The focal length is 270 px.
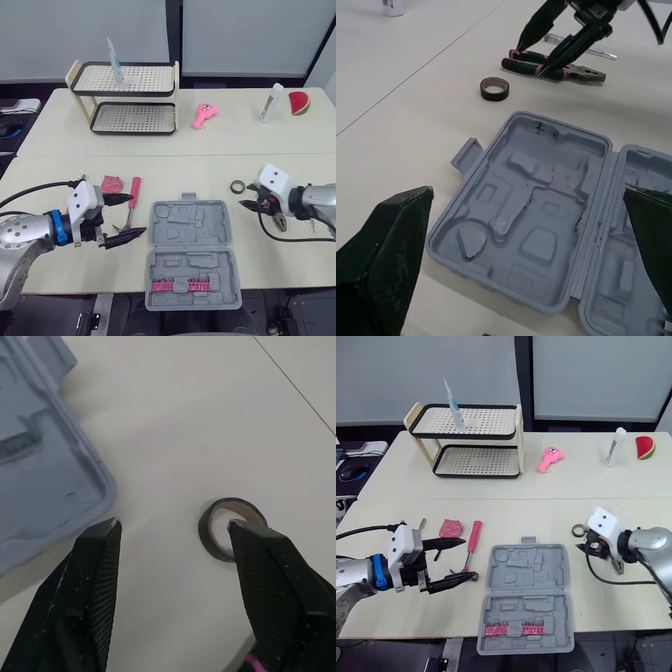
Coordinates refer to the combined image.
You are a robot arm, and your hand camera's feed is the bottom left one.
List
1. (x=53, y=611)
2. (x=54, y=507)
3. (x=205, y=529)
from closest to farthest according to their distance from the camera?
(x=53, y=611) < (x=54, y=507) < (x=205, y=529)

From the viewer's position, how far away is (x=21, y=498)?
0.480 ft

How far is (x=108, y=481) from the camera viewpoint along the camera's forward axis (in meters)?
0.149

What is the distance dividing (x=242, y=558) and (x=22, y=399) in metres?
0.155

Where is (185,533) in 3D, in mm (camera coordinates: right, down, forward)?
(11, 18, 172)

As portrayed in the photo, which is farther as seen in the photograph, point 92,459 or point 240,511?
point 240,511

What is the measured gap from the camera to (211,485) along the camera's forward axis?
0.188m

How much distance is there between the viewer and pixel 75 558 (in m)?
0.068

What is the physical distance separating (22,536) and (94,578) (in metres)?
0.097

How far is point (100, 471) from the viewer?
150 mm

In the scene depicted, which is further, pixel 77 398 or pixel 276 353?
pixel 276 353

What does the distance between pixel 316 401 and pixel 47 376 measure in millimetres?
216

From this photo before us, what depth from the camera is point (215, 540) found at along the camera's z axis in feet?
0.556

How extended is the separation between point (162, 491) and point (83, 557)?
0.112 meters

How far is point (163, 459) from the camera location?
0.601 ft

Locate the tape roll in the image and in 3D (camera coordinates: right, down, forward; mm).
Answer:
(212,540), at (27, 23, 168)

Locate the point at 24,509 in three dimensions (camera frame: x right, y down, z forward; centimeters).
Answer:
(-7.9, 0.3, 14.5)

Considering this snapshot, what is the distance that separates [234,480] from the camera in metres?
0.193
